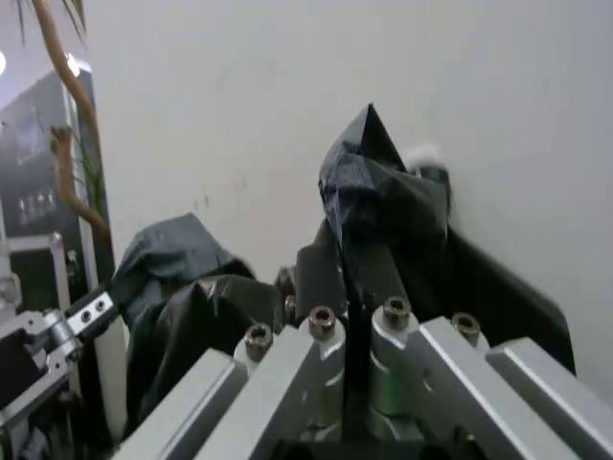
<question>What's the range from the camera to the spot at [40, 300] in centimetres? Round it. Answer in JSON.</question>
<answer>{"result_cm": 104}</answer>
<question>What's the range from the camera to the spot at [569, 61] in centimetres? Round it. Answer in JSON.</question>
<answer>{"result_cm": 37}</answer>
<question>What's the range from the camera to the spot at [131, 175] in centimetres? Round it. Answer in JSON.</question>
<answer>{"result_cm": 74}</answer>
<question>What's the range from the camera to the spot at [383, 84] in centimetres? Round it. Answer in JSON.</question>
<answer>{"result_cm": 47}</answer>
